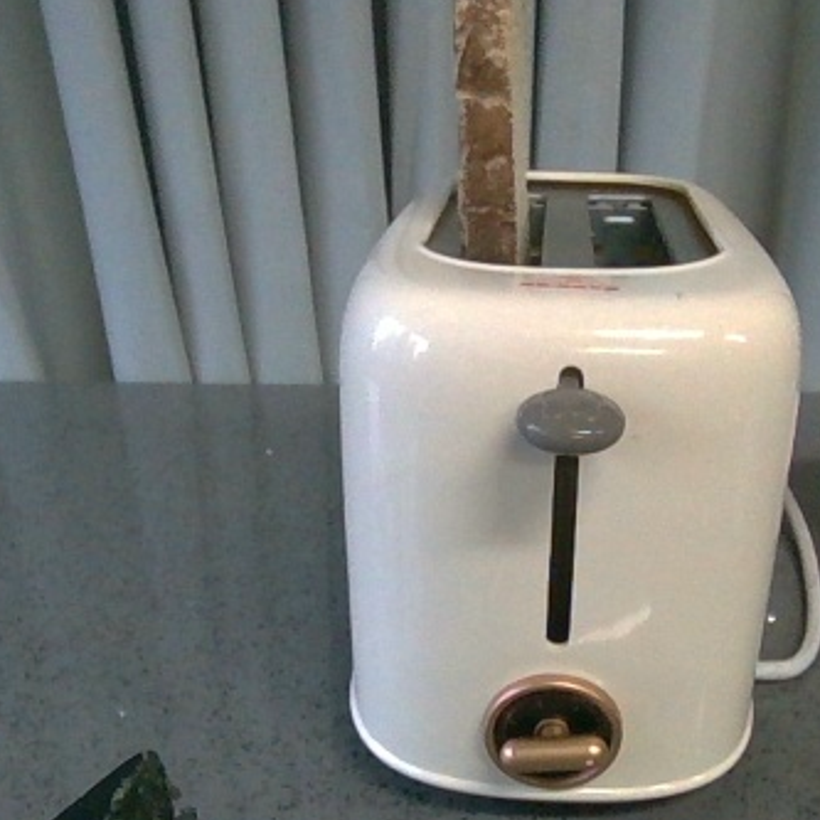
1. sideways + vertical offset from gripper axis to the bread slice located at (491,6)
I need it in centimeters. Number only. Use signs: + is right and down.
(-0.4, -6.6)
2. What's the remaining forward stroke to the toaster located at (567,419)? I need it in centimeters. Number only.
12.2
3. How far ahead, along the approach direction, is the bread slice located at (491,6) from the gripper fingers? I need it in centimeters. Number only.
24.2
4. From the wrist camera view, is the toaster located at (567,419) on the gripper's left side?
no
